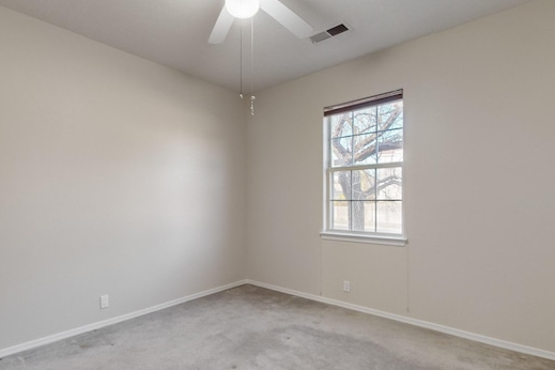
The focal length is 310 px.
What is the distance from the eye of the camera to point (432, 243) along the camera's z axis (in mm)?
2745

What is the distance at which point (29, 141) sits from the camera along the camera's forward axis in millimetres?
2651

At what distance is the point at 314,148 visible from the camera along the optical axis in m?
3.71

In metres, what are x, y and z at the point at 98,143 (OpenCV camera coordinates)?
(-1.70, -0.39, 3.06)

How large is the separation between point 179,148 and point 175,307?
6.00 ft

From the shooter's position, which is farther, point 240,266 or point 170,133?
point 240,266

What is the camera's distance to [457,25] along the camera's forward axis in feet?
8.74

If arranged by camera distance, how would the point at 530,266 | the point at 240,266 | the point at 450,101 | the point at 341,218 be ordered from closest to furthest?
the point at 530,266, the point at 450,101, the point at 341,218, the point at 240,266

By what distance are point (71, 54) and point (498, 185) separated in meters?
3.88

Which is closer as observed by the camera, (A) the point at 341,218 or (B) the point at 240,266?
(A) the point at 341,218

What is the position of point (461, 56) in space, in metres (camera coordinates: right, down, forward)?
(1.62, -1.13, 2.66)

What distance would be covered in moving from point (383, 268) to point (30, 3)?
378cm

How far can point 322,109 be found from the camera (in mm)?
3654

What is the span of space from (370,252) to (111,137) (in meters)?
2.89

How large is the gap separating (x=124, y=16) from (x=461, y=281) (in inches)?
143

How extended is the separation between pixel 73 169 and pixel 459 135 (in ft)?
11.4

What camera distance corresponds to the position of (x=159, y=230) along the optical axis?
3473 millimetres

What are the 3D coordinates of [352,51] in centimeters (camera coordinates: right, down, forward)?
(78, -137, 319)

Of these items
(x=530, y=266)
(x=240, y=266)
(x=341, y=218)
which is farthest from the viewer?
(x=240, y=266)

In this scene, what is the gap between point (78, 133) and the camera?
9.60 ft

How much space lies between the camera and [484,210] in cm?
247

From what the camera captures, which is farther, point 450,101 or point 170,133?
point 170,133

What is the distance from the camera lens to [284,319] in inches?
119
